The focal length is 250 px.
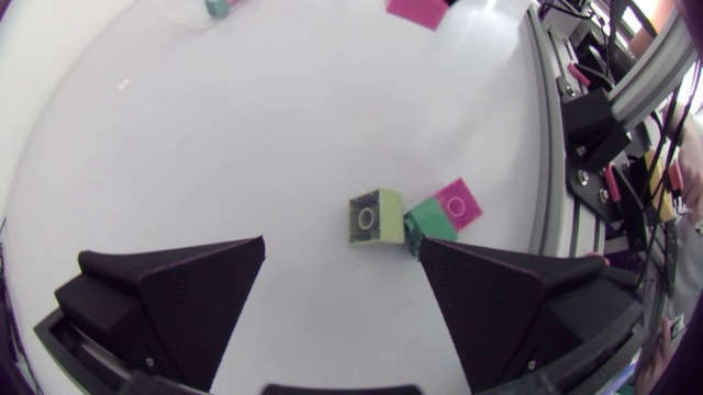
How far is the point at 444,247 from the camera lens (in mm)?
83

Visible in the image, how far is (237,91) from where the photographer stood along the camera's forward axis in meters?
0.21

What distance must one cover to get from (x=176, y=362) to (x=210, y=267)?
0.105 feet

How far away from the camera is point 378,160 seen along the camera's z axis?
7.43 inches

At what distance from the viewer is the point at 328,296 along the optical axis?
15.2 centimetres

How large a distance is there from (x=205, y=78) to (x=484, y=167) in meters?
0.29

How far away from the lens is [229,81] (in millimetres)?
218

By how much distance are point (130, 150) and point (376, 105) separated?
0.25 m

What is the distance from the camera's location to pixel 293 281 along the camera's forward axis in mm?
155

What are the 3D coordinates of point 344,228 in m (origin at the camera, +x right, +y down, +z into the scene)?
(0.002, 0.034, 0.169)

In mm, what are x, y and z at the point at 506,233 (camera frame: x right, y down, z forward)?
(136, 45, 169)

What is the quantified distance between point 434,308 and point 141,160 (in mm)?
284

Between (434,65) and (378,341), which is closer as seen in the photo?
(378,341)

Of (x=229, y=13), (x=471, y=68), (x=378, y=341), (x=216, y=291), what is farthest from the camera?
(x=229, y=13)

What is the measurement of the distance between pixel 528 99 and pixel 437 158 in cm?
17.1

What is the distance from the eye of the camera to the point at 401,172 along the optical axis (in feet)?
0.61

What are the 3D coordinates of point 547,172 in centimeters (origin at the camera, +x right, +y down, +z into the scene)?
(19.5, -0.6, 17.6)

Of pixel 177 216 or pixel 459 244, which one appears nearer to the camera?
pixel 459 244

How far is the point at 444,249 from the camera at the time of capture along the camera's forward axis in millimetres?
83

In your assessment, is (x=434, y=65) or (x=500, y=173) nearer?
(x=500, y=173)

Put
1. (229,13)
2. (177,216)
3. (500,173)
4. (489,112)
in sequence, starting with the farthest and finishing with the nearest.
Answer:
(229,13), (489,112), (500,173), (177,216)

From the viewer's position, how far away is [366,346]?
139mm

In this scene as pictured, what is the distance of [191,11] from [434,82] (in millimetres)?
385
